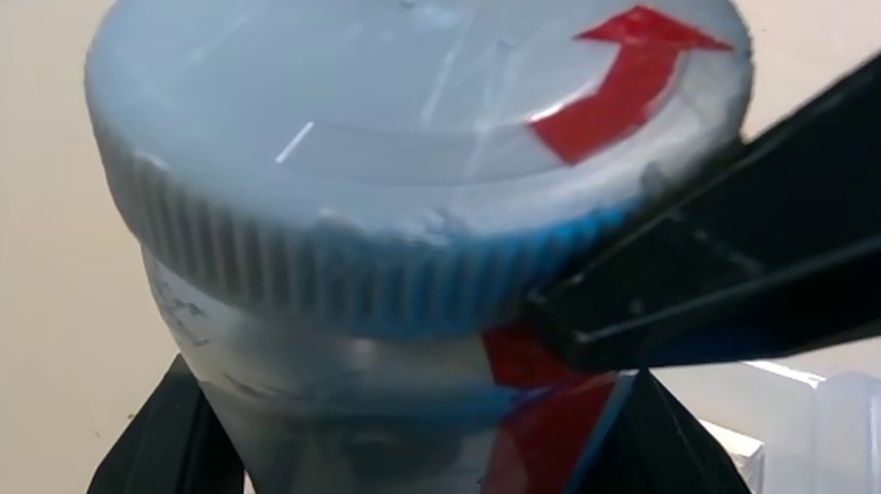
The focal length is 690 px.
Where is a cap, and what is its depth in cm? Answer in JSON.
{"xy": [371, 112], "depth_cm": 5.8}
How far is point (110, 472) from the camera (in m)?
0.084
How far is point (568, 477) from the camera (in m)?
0.087
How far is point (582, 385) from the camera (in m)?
0.070
